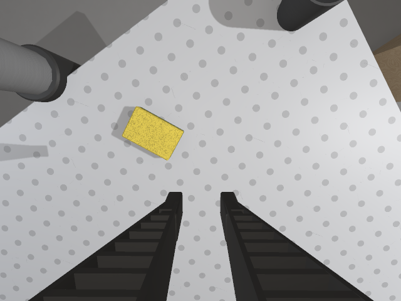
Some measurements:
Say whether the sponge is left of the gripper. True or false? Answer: true
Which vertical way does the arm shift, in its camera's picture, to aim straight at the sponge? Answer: up
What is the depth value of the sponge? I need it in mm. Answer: about 318mm
